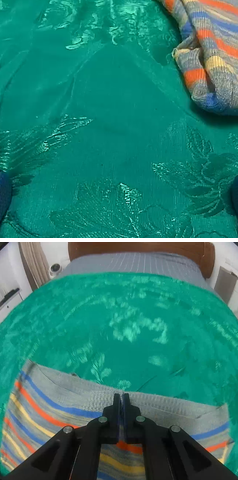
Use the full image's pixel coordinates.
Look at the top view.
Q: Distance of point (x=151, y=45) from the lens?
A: The depth of point (x=151, y=45) is 0.162 meters.
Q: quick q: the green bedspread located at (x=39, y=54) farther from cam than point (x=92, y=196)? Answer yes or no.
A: Yes
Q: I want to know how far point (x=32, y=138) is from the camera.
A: The z-distance from the camera to point (x=32, y=138) is 0.103 meters.
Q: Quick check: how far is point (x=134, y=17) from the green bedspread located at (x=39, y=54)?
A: From point (x=134, y=17) to the green bedspread located at (x=39, y=54) it is 0.081 meters.
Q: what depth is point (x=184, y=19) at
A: Relative to the camera, point (x=184, y=19) sits at a depth of 0.164 meters.
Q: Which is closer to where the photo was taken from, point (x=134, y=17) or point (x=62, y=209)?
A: Looking at point (x=134, y=17) and point (x=62, y=209), the camera sits closer to point (x=62, y=209).
